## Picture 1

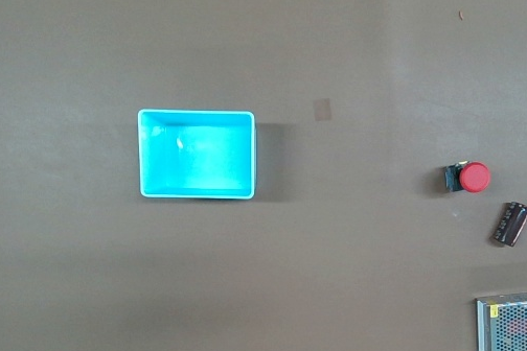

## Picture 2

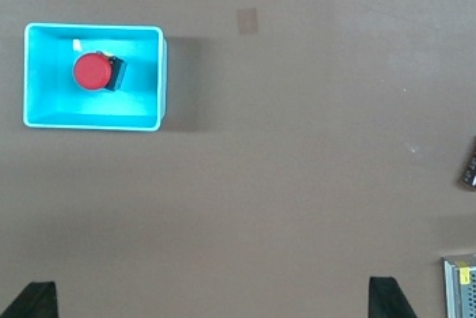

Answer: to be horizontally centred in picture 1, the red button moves left.
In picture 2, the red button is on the left.
